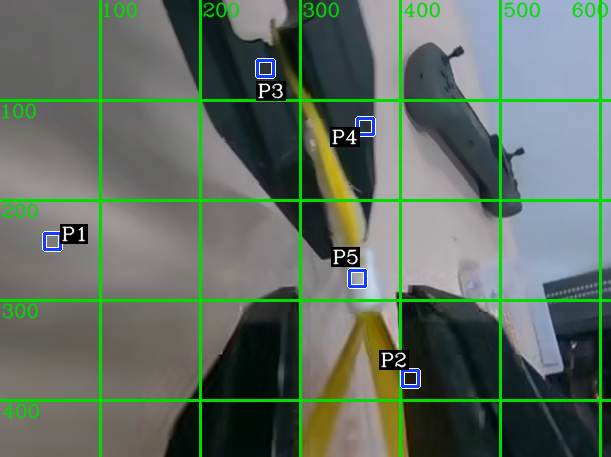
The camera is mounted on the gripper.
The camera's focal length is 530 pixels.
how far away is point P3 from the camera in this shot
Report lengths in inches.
Its depth is about 4.6 in.
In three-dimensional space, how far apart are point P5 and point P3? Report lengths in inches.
Straight line: 2.0 in.
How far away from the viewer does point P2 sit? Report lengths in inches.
Depth: 3.2 in.
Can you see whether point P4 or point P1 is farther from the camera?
Point P1, it's more distant.
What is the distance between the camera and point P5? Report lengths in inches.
I'd estimate 4.2 in.
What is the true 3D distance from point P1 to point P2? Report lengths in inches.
About 4.7 in.
